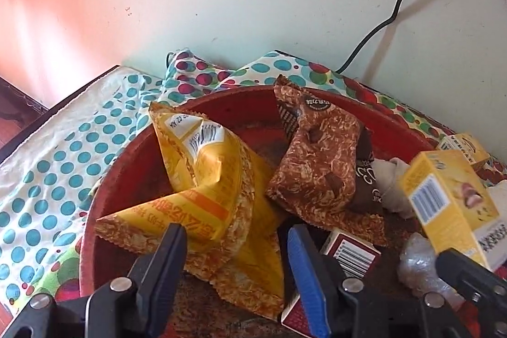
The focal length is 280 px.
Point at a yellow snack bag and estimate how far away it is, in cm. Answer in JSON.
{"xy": [219, 180], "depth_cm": 13.4}
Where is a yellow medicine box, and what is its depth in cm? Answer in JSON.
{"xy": [457, 213], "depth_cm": 11.9}
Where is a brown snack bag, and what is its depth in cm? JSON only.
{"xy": [324, 180], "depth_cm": 16.5}
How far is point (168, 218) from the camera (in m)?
0.130
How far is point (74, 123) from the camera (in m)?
0.459
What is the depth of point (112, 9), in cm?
52.7
